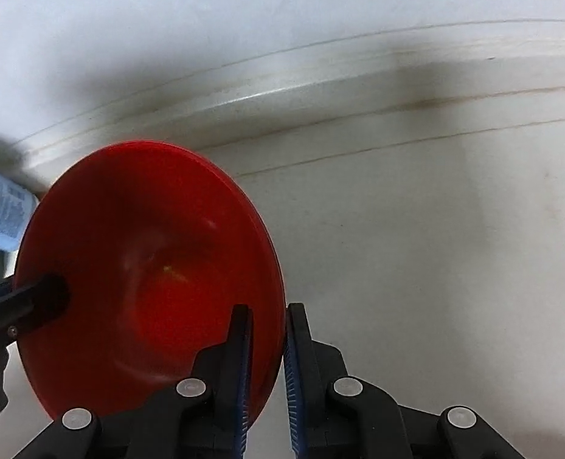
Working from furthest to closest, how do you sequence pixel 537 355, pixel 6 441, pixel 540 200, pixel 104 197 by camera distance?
pixel 6 441
pixel 540 200
pixel 537 355
pixel 104 197

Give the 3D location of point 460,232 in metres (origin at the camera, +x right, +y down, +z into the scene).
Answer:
(0.111, 0.003, 0.215)

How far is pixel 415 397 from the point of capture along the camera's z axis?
191 mm

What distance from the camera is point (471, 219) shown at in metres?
0.216

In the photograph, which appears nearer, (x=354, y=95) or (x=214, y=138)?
(x=354, y=95)

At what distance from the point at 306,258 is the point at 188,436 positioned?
0.168 metres

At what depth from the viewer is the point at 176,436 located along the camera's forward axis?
0.062 metres

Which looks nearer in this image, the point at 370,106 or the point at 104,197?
the point at 104,197

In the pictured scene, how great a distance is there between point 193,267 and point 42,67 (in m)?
0.165

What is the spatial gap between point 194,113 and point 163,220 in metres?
0.114

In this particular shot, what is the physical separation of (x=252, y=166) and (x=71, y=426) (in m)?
0.218

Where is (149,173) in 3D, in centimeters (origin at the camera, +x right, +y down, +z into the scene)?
(-5.1, -2.1, 13.6)

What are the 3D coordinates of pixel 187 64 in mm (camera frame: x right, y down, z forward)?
(-58, -102, 211)

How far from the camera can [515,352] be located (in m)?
0.185

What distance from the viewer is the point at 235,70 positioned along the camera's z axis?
0.221m

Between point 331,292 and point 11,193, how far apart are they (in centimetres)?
26.2

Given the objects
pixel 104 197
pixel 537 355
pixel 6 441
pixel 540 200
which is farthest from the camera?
pixel 6 441

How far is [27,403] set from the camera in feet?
0.781

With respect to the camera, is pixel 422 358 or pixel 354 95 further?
pixel 354 95

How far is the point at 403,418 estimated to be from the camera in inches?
2.82

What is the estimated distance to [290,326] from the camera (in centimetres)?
10.4

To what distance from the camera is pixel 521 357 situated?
0.183 m

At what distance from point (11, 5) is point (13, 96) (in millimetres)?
82
